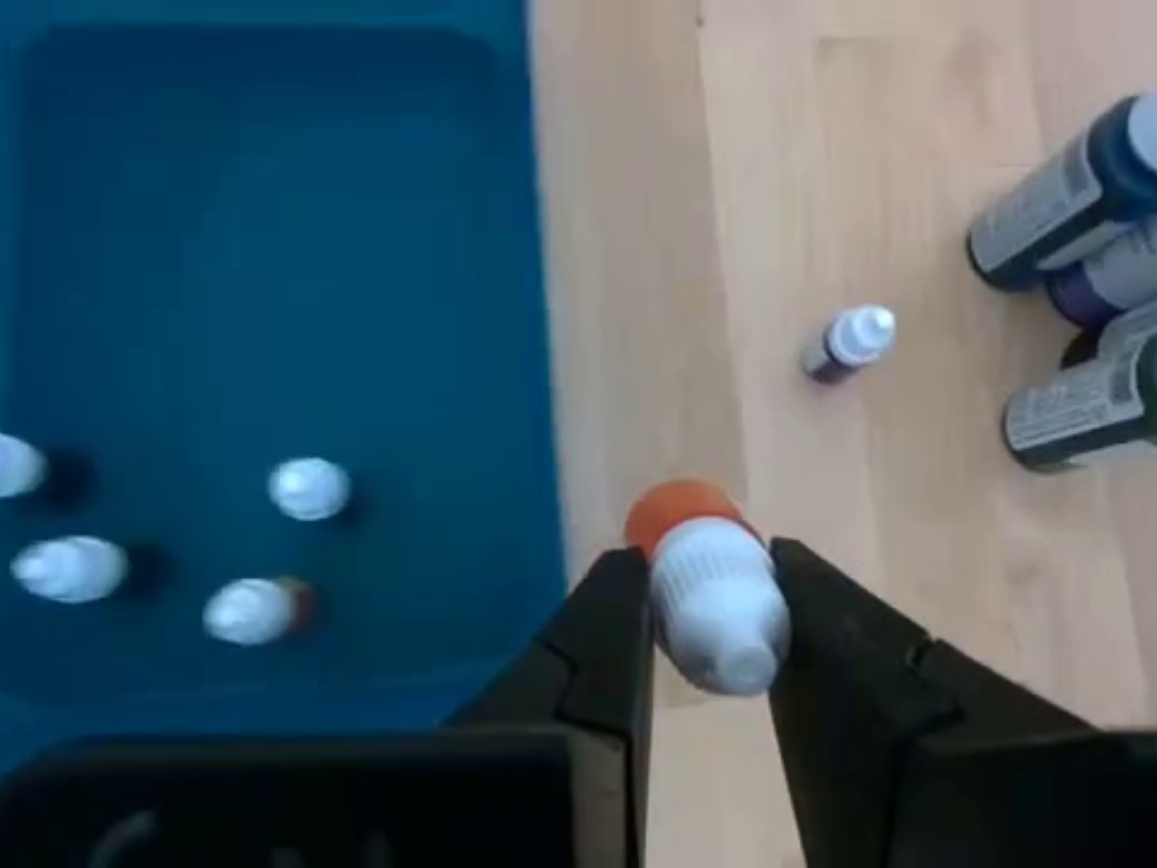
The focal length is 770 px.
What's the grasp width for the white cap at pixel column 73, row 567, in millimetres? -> 18
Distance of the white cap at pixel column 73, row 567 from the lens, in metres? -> 0.22
